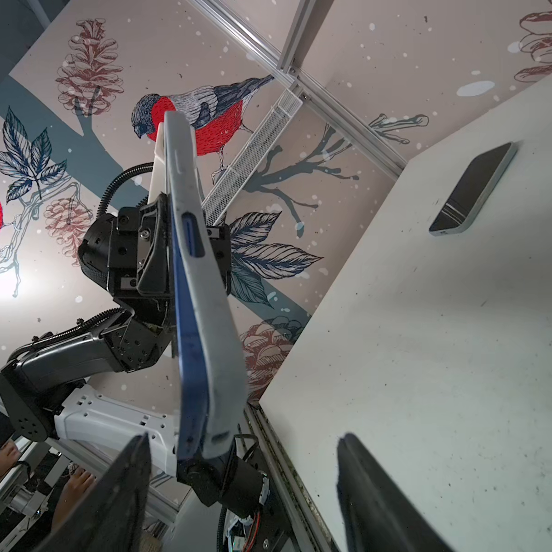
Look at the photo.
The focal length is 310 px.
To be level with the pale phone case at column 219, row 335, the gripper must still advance 0.006 metres.
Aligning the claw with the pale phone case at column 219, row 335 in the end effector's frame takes 0.006 metres to the left and 0.036 metres up.
